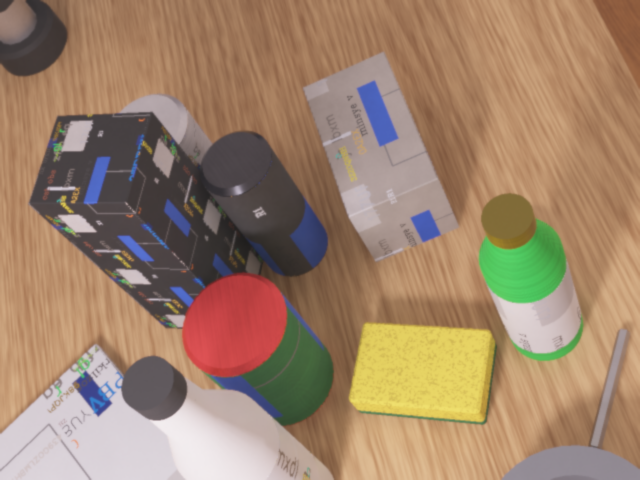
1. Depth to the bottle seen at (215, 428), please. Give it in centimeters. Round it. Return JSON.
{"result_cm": 59}
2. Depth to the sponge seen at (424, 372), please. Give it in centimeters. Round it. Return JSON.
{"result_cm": 72}
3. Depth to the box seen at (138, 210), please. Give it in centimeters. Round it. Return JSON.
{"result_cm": 66}
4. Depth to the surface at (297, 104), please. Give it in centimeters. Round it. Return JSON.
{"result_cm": 91}
